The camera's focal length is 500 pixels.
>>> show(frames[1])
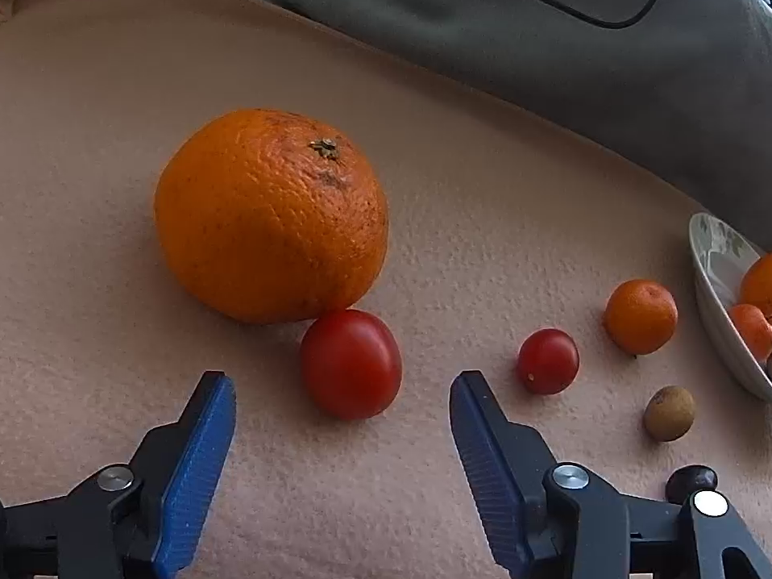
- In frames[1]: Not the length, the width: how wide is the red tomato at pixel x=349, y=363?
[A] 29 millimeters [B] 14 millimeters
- A
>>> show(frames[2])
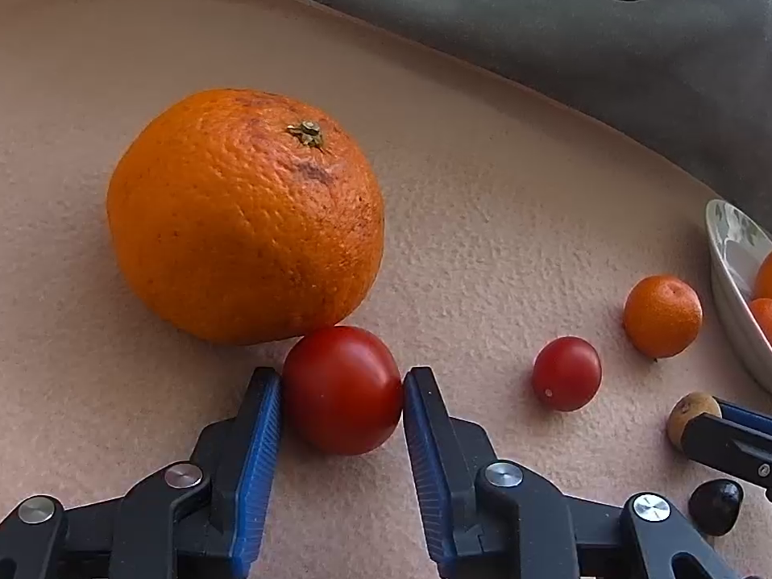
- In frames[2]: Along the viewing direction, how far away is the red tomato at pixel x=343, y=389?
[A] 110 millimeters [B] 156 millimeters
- A
